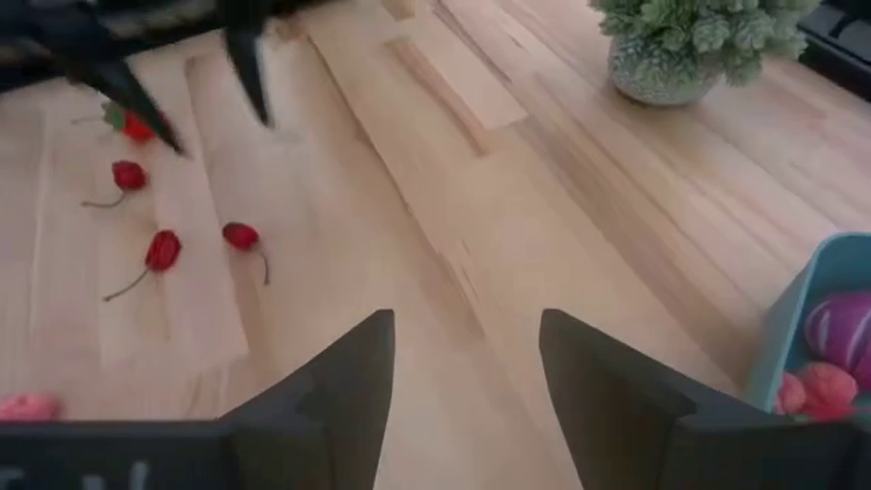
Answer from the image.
Q1. A guess about which side of the red fruit near <240, 233> the purple striped ball near <839, 319> is on turned out correct. Which side was guessed, left or right?
A1. Right

Q2. Camera's-eye view: which sideways move, left or right, would carry the gripper clear of the purple striped ball near <839, 319>?
A2. Left

Q3. If a tag for the gripper must sit beside it facing away from the red fruit near <240, 233>, should it go on the gripper's left or right side?
A3. Right

